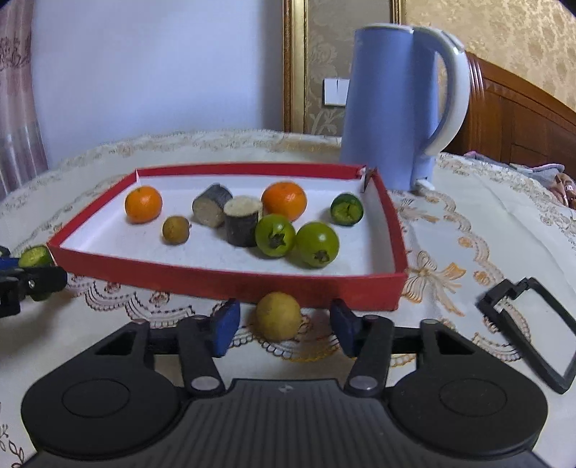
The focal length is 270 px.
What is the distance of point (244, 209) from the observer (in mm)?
225

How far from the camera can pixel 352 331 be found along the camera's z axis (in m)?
0.094

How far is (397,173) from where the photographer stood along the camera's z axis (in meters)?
0.333

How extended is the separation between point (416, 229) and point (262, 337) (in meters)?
0.196

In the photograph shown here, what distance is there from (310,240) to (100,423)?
0.177 m

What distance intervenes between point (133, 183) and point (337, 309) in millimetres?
336

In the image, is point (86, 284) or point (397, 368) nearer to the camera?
point (397, 368)

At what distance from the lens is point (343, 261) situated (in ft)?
0.719

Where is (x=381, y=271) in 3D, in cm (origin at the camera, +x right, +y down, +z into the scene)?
(7.6, 2.4, 20.2)

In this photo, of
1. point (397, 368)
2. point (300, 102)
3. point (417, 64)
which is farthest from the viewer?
point (300, 102)

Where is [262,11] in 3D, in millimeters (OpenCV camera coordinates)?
(-78, -797, 682)

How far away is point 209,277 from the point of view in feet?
0.540

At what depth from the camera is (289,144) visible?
1.737ft

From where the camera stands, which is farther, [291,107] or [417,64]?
[291,107]

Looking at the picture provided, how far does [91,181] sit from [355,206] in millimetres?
479

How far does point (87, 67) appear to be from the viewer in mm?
729

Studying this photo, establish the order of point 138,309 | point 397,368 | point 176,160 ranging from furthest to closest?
point 176,160
point 138,309
point 397,368

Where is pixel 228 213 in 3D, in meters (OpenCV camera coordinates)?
(-0.047, -0.022, 0.220)

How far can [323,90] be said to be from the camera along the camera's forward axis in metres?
0.775

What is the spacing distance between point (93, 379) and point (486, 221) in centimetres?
38.9

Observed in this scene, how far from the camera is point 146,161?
0.475 metres

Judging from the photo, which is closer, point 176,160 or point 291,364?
point 291,364

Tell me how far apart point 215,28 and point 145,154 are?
0.599 meters
